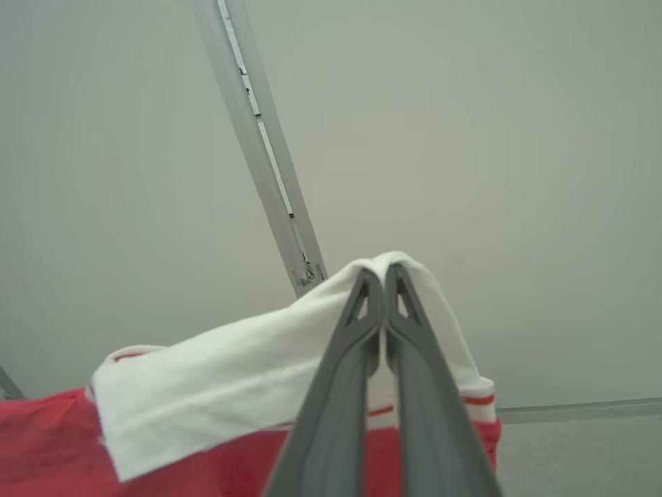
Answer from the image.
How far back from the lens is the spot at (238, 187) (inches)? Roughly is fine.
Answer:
26 in
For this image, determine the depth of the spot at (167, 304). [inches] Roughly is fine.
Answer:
32 in
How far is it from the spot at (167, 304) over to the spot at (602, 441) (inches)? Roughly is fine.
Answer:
32 in
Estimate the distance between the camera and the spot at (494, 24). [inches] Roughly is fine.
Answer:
18 in
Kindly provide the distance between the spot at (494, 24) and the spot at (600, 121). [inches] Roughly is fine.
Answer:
9 in
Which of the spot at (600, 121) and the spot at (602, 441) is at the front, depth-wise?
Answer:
The spot at (602, 441)
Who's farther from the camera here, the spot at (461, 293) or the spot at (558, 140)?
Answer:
The spot at (461, 293)
